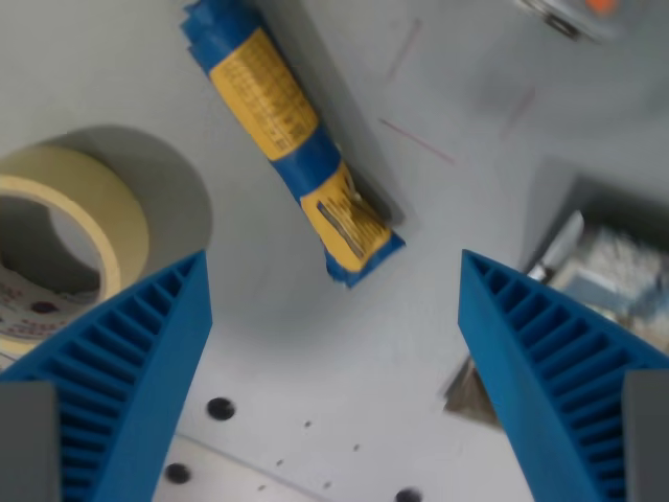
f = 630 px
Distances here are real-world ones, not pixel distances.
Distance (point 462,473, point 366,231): 0.20 meters
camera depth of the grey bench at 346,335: 0.37 meters
